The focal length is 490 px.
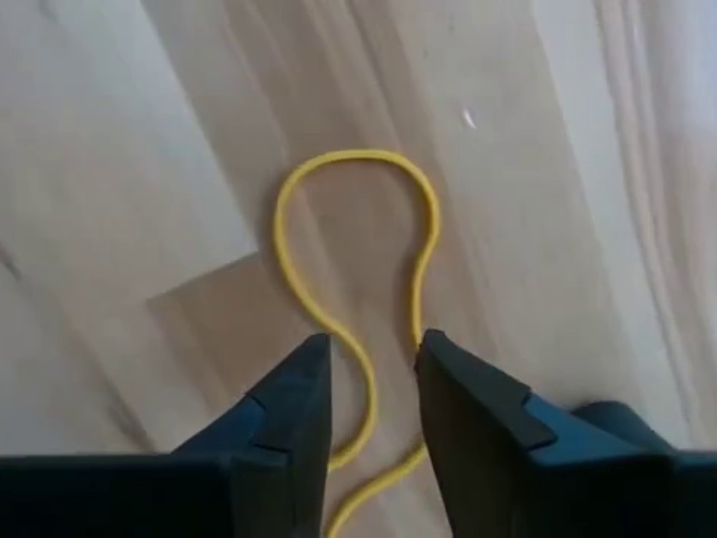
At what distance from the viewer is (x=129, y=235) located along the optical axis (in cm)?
11.7

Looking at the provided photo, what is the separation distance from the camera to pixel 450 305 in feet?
0.452

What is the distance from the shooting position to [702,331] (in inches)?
6.15

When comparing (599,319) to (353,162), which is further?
(599,319)

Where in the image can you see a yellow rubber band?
(356, 256)

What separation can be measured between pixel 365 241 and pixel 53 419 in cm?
9.5

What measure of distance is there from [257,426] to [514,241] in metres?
0.098

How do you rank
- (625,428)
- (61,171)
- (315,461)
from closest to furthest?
(315,461)
(61,171)
(625,428)

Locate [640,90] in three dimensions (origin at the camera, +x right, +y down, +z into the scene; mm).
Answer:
(76, -49, 135)

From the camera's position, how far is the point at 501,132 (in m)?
0.130

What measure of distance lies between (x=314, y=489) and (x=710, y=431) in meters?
0.156

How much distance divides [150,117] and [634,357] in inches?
6.08

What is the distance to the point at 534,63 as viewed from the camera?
128 millimetres

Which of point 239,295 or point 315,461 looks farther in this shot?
point 239,295

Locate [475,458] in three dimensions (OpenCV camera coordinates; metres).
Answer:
(0.017, 0.028, 0.073)

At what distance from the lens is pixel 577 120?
0.133 m

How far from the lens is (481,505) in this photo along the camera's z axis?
7.1 centimetres

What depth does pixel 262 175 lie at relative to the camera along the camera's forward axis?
4.73 inches
